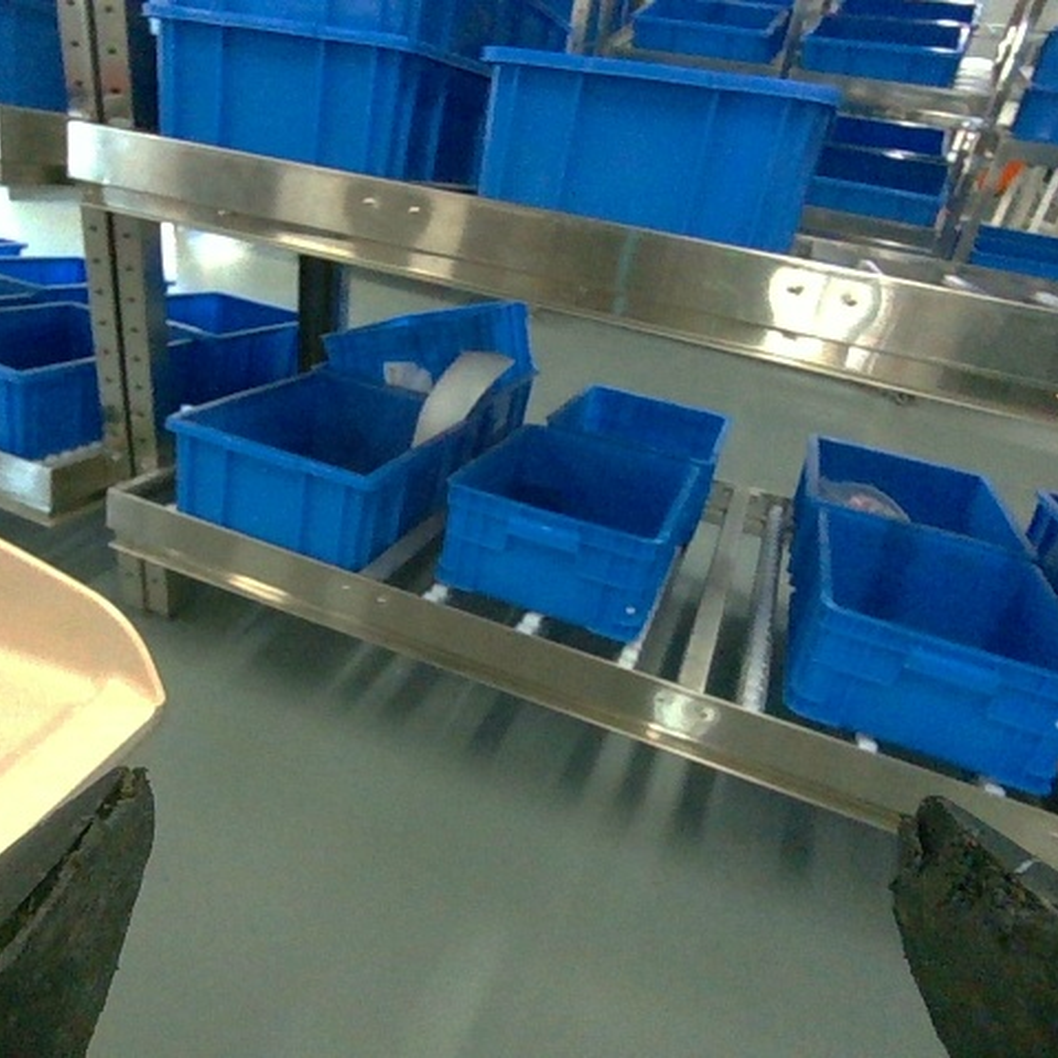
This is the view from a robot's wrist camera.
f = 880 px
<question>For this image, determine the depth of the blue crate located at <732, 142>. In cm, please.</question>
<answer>86.9 centimeters</answer>
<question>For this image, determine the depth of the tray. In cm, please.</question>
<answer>29.6 centimeters</answer>
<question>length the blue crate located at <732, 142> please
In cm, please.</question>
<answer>33.6 centimeters</answer>
